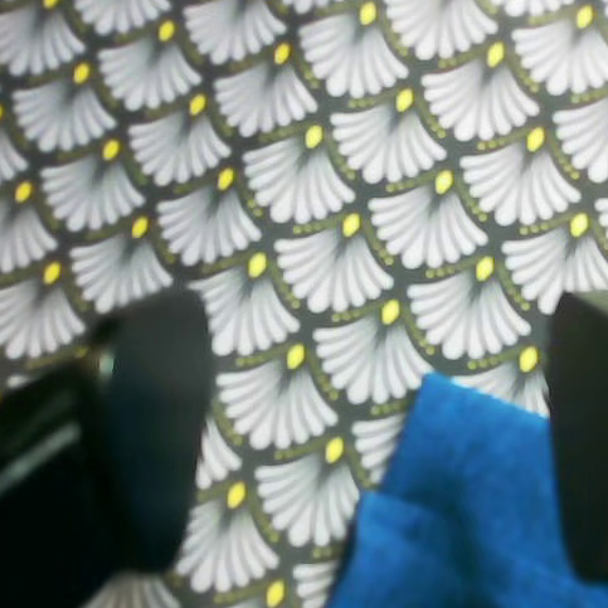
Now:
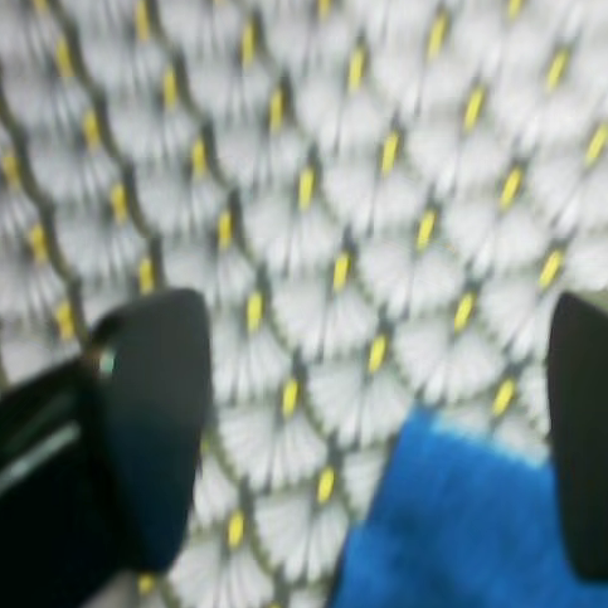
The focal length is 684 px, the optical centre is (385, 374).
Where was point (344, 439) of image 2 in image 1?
[355, 396]
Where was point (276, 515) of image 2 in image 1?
[280, 474]
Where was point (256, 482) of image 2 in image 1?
[258, 441]
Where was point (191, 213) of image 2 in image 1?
[190, 164]
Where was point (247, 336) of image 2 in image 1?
[249, 294]
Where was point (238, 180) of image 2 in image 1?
[240, 129]
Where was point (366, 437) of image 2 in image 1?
[380, 393]
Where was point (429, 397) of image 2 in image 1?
[449, 351]
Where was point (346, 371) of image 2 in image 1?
[357, 329]
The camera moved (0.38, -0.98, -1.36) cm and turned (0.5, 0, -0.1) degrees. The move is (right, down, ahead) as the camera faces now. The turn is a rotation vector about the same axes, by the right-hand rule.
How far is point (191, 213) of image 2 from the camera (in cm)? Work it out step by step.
Match in image 1: (190, 164)
Lens distortion: small
With the camera's turn undone = (190, 164) rotated by (-0.5, 0, 0.1) degrees = (191, 170)
Disparity in y = 170 - 213 = -43 px
Pixels from centre = 170 - 374 = -204 px
Depth = (focal length × move down - pixels from centre × move ahead) / disparity = (684 × (-0.98) - (-204) × (-1.36)) / (-43) = (-670.32 - 277.44) / (-43) = -947.76 / (-43) = 22.0 cm
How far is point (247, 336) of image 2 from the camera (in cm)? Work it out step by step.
Match in image 1: (249, 294)
Lens distortion: small
With the camera's turn undone = (249, 294) rotated by (-0.5, 0, 0.1) degrees = (249, 300)
Disparity in y = 300 - 336 = -36 px
Pixels from centre = 300 - 374 = -74 px
Depth = (focal length × move down - pixels from centre × move ahead) / disparity = (684 × (-0.98) - (-74) × (-1.36)) / (-36) = (-670.32 - 100.64) / (-36) = -770.96 / (-36) = 21.4 cm
